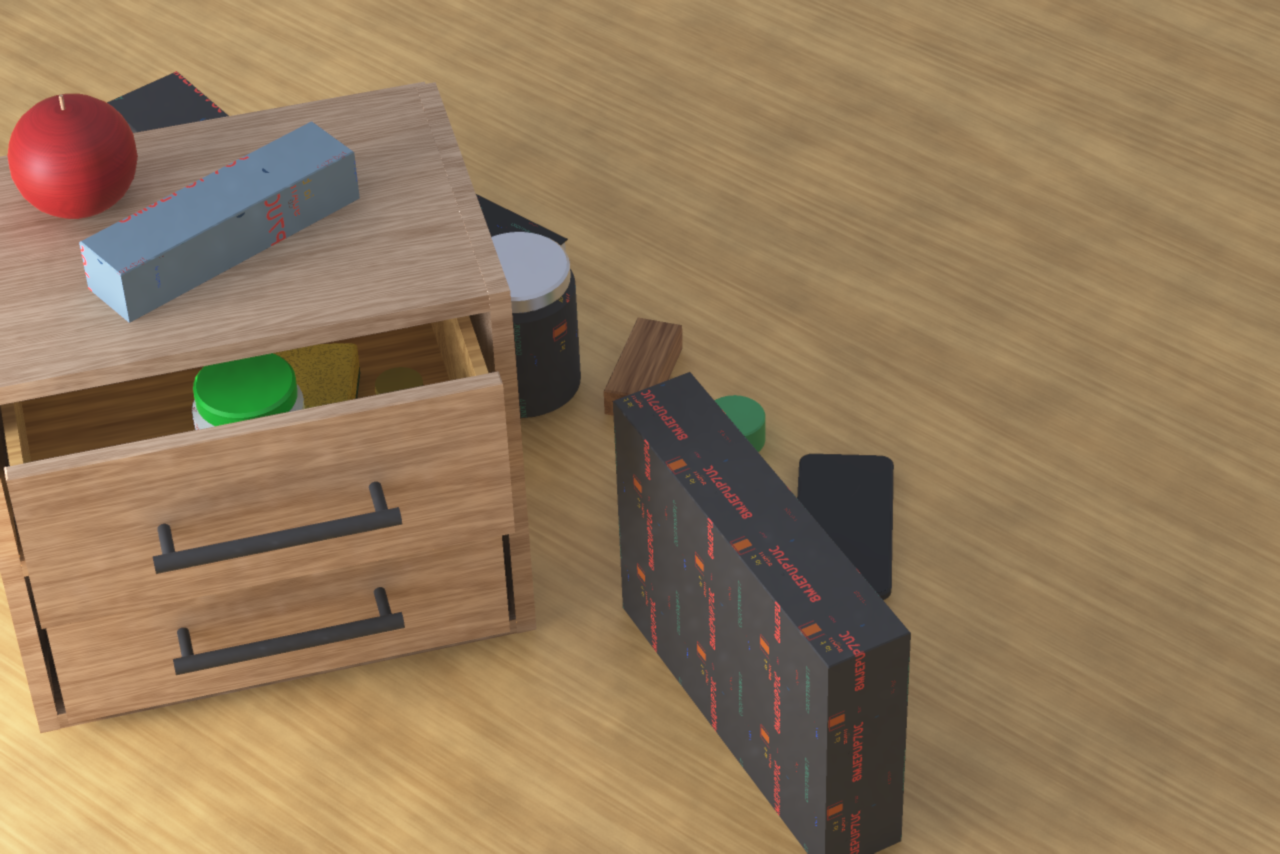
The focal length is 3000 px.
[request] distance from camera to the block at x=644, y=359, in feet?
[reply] Somewhere near 7.3ft.
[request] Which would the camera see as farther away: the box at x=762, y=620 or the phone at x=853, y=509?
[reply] My answer is the phone.
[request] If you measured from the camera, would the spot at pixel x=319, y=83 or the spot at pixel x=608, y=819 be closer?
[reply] The spot at pixel x=608, y=819 is nearer.
